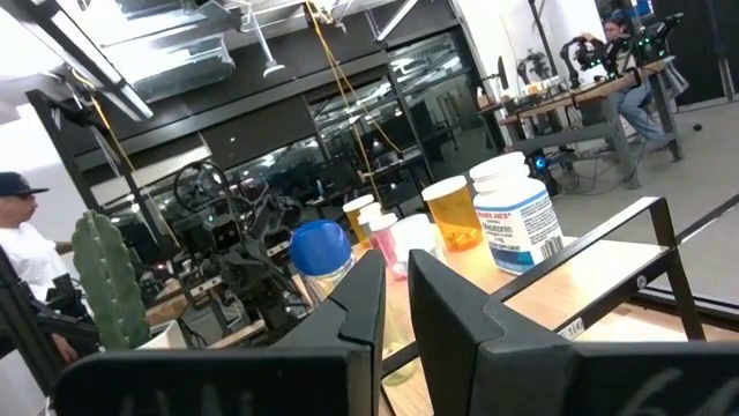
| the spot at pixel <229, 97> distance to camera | 488.3cm. |
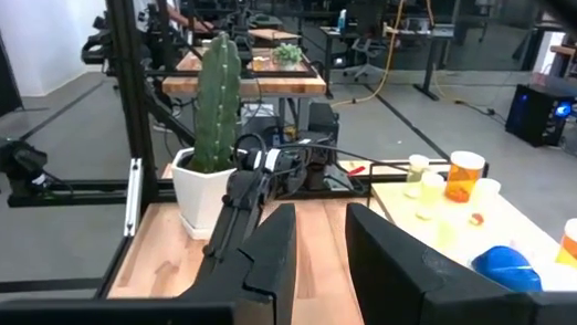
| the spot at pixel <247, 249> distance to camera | 7.7cm. |
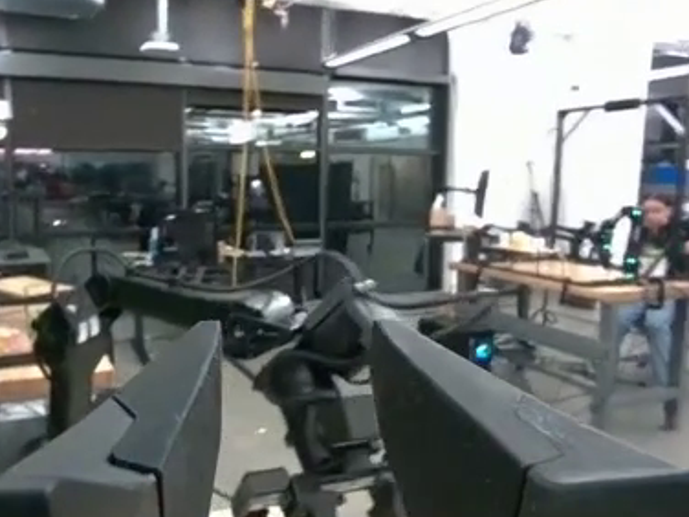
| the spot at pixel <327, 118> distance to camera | 405.1cm. |
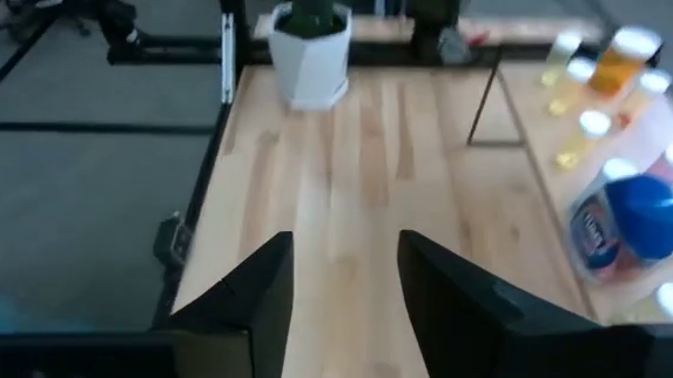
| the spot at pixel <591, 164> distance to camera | 42.2cm. |
